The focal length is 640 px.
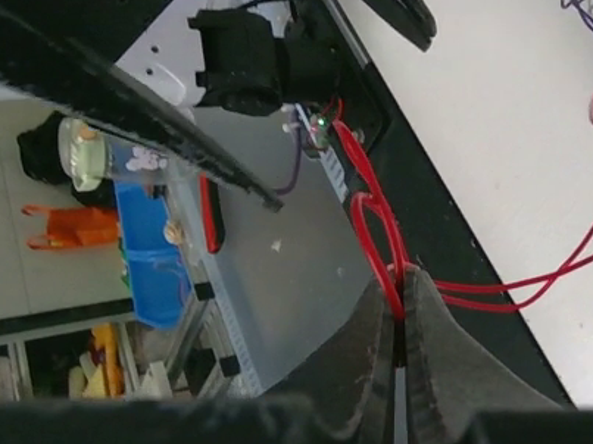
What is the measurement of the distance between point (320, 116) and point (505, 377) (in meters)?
0.570

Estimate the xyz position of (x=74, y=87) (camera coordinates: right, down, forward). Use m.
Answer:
(-0.055, -0.034, 0.172)

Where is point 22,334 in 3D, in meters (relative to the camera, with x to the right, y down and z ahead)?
(-1.067, 0.447, 2.760)

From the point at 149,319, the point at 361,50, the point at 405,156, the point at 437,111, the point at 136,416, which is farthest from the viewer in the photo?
the point at 149,319

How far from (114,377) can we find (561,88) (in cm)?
267.6

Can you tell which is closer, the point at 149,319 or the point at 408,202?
the point at 408,202

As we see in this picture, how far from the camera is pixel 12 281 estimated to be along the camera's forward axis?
2798mm

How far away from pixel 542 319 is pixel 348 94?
0.939 feet

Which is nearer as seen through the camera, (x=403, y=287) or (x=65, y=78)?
(x=403, y=287)

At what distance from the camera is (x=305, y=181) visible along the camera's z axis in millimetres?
702

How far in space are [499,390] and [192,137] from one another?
0.129 metres

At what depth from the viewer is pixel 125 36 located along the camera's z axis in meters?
0.219

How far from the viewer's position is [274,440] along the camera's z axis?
0.033 m

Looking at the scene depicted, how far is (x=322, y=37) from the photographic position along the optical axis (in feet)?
2.050

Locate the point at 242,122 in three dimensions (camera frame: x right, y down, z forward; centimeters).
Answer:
(-6.4, -12.5, 81.8)

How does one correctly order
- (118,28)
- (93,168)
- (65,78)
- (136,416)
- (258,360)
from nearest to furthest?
(136,416) → (65,78) → (118,28) → (258,360) → (93,168)

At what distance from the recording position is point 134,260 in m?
1.483

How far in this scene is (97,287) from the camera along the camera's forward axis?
9.497ft

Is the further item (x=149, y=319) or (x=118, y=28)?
(x=149, y=319)

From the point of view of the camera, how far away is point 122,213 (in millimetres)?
1472

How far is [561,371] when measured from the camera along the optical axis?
41.2 centimetres

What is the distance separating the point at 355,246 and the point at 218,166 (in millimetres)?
442

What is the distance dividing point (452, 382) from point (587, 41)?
355mm
